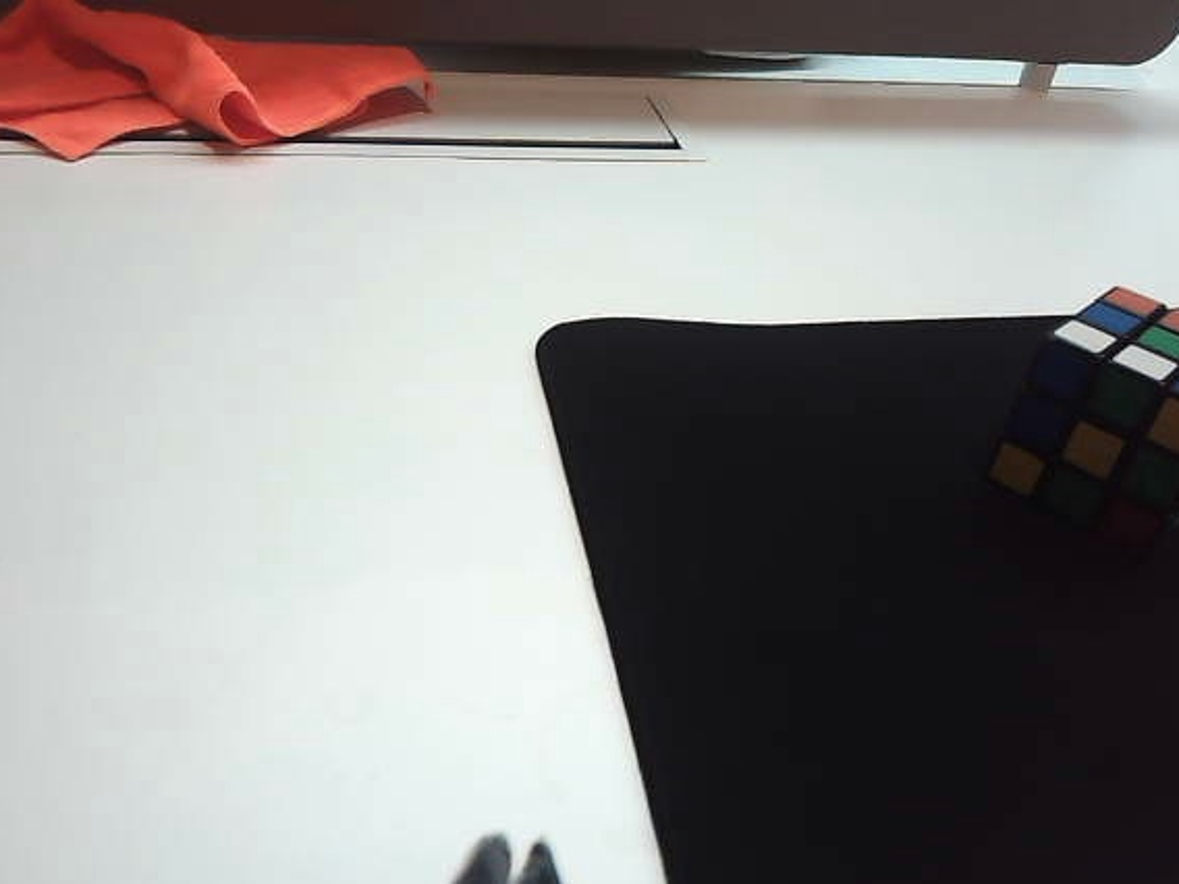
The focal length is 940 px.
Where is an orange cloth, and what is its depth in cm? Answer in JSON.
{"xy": [65, 73], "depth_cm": 53.9}
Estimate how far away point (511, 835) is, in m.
0.218
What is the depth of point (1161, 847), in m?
0.224
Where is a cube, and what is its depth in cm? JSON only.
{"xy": [1132, 409], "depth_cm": 28.6}
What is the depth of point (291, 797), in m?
0.220
